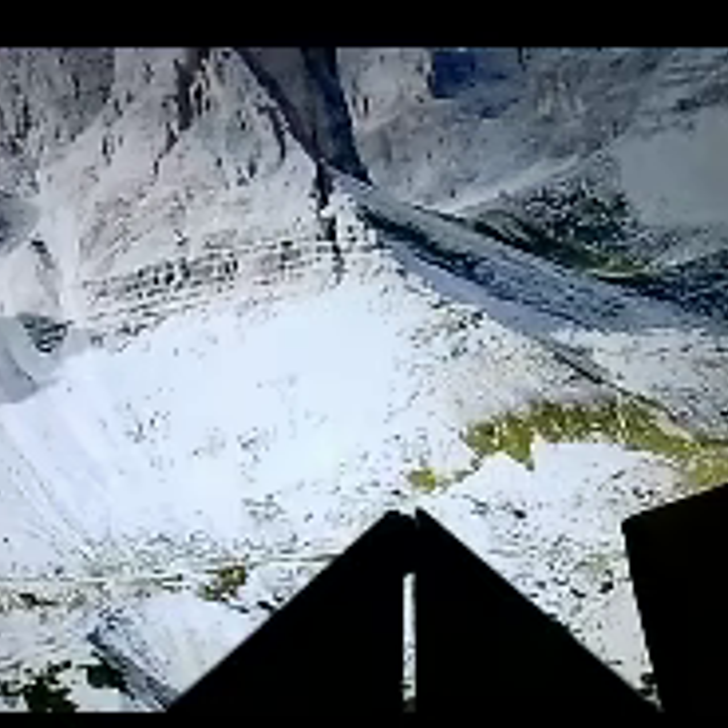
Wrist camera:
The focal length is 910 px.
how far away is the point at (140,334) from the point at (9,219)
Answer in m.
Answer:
about 0.083 metres
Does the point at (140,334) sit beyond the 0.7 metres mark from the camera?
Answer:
no
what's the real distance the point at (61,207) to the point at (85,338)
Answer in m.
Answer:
about 0.065 metres
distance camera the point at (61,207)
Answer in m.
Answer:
about 0.437 metres
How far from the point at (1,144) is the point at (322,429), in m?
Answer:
about 0.206 metres
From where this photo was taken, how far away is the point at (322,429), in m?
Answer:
about 0.434 metres
